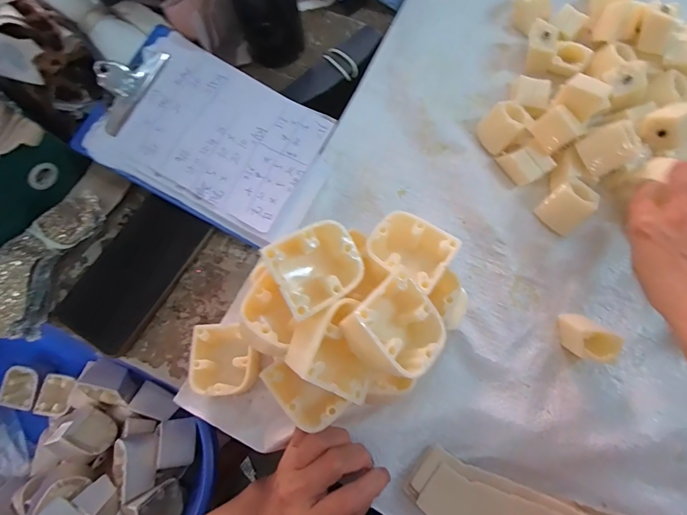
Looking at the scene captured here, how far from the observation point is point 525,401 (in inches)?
12.60

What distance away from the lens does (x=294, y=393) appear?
0.899ft

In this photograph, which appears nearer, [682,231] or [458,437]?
[682,231]

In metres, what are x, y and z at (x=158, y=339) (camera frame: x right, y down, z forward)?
(-0.170, 0.074, 0.359)

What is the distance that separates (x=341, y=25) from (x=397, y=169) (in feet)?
0.649

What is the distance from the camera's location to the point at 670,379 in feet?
1.071

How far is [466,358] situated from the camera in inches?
13.21

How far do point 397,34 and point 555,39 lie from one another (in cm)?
16.5

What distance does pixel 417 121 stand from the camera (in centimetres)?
38.8

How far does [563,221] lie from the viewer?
353 millimetres

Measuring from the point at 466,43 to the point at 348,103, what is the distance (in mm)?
154

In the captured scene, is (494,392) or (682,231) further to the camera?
(494,392)

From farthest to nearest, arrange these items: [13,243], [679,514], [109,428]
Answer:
1. [109,428]
2. [13,243]
3. [679,514]

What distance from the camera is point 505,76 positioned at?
0.404 meters

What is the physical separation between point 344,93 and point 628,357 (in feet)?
1.211

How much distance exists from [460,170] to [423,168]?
0.037 m

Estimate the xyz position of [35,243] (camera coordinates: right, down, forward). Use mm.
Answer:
(-278, -14, 351)

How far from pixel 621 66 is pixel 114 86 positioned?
0.487 meters

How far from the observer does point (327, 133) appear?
37.6cm

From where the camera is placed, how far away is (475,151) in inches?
14.99

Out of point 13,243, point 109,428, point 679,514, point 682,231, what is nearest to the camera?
point 682,231

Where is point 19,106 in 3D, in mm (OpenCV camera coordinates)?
(-263, -124, 311)
